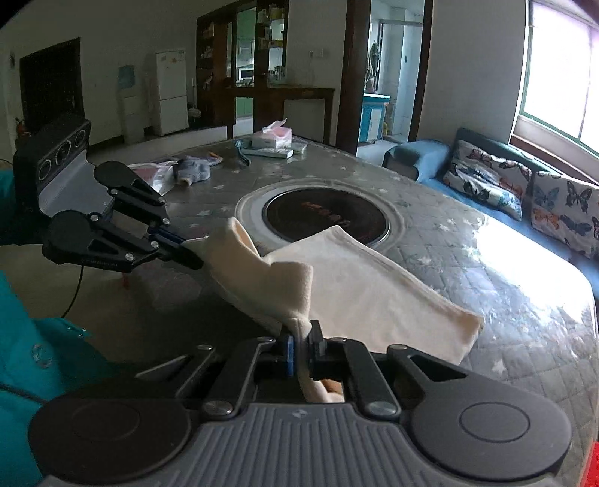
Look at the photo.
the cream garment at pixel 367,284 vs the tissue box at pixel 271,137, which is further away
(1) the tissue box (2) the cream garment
1
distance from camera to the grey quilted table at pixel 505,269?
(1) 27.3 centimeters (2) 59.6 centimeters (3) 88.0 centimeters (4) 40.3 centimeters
4
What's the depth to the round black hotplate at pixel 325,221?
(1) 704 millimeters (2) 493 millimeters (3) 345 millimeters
2
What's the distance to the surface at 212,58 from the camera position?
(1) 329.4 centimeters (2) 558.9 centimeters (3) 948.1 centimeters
1
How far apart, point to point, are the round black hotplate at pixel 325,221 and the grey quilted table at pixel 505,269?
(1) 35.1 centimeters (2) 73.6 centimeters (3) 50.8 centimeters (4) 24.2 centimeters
1
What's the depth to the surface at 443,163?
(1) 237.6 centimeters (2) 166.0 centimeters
2
